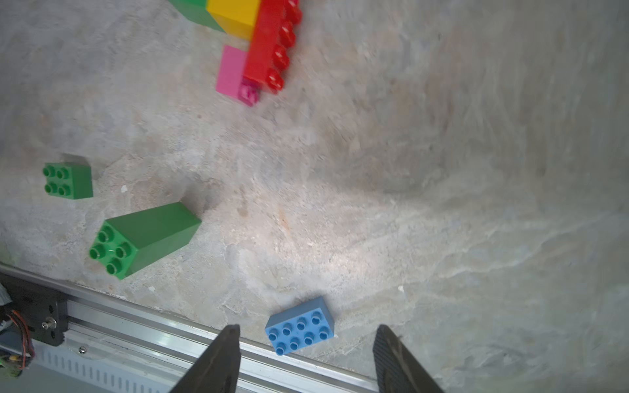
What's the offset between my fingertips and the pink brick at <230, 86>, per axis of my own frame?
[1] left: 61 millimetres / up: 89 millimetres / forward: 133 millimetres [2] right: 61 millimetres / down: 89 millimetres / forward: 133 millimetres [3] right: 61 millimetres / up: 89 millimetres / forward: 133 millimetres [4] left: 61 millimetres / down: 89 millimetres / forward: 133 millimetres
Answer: 1
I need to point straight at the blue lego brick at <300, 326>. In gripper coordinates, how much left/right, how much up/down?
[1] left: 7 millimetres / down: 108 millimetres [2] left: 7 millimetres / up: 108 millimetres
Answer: 1
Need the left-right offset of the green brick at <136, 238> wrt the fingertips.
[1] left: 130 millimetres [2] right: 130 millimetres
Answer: 1
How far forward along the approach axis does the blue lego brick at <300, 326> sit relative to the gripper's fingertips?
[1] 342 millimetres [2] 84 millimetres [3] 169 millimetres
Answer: 2
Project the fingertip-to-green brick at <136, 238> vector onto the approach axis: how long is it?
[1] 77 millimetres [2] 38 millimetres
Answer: 1
